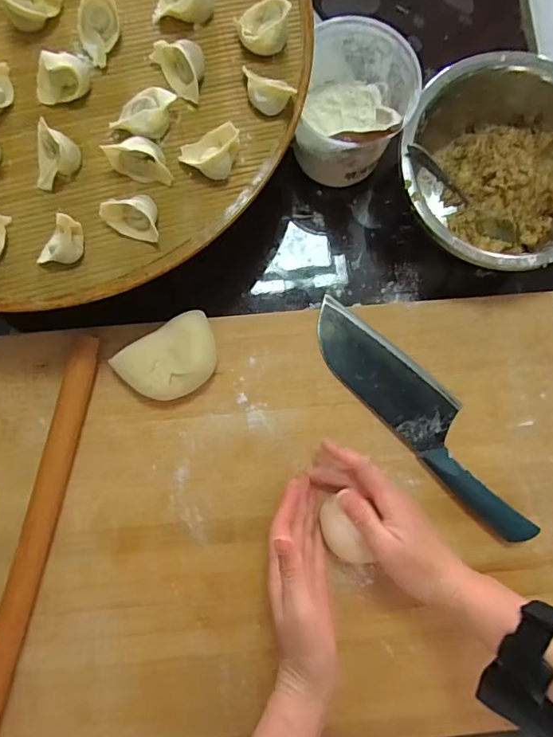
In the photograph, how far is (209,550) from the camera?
1.512 feet

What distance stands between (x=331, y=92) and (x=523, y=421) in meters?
0.377

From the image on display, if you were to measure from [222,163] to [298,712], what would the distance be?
39.9 centimetres

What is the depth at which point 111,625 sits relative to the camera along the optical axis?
450 mm

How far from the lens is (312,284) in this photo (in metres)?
0.514

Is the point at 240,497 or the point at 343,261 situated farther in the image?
the point at 343,261

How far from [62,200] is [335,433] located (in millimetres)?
309

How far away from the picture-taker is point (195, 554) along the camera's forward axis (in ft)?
1.506

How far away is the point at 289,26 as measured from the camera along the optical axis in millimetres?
403

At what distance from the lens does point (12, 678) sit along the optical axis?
444 millimetres

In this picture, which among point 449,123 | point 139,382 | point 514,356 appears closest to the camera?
point 139,382

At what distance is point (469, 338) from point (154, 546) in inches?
14.33

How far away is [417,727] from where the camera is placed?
450 mm

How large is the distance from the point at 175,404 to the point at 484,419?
0.306 meters

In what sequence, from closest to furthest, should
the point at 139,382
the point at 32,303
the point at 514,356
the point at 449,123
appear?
1. the point at 32,303
2. the point at 139,382
3. the point at 514,356
4. the point at 449,123

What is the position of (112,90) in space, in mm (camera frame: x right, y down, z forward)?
(-130, -221, 395)

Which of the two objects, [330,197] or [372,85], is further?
[330,197]

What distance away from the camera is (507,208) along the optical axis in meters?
0.493

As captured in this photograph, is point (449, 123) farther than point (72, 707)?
Yes

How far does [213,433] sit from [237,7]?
36.3 centimetres

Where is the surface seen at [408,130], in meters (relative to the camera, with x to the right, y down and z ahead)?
(0.118, -0.213, 0.441)

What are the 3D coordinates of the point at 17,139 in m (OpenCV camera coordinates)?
(-0.203, -0.179, 0.390)

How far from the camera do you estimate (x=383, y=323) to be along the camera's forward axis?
0.490m
